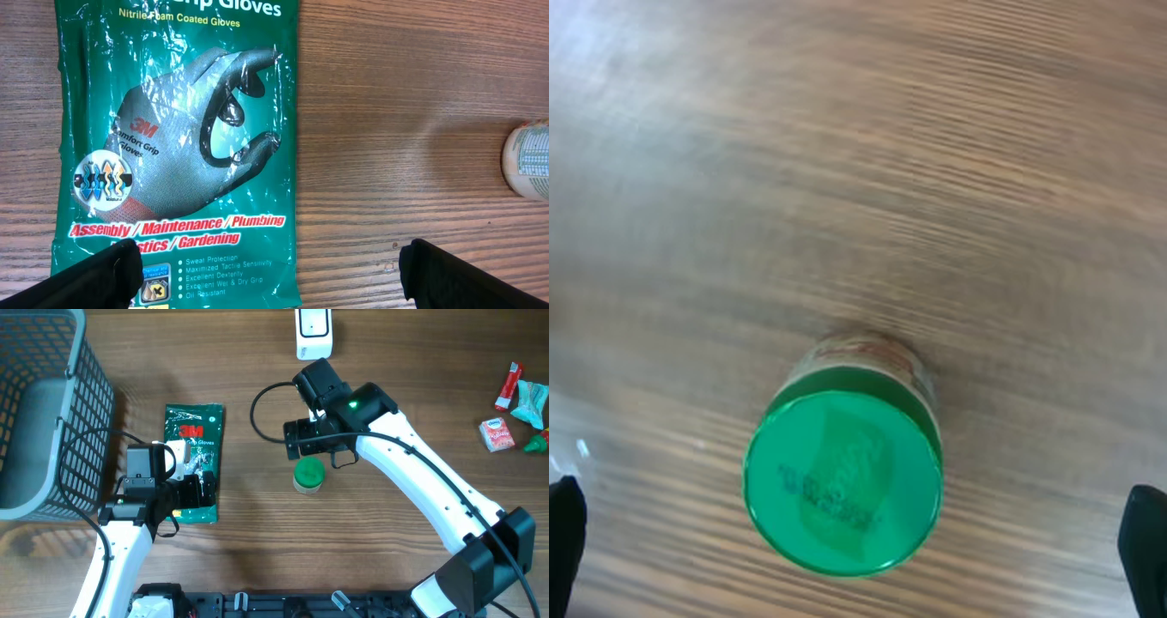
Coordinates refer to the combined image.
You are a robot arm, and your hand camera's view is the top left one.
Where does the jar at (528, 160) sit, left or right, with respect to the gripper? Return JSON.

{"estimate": "right"}

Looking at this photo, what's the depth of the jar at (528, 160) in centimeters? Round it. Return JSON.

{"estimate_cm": 21}

